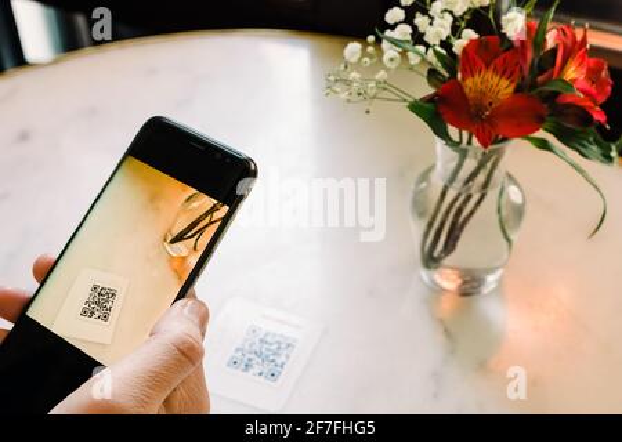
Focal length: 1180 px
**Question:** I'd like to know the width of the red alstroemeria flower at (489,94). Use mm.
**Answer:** 69mm

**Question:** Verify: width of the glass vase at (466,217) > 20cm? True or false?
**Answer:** False

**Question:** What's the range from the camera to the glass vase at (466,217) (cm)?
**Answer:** 91.1cm

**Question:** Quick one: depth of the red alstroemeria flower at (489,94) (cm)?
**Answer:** 81.3cm

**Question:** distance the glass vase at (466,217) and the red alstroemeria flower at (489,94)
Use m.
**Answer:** 0.129m

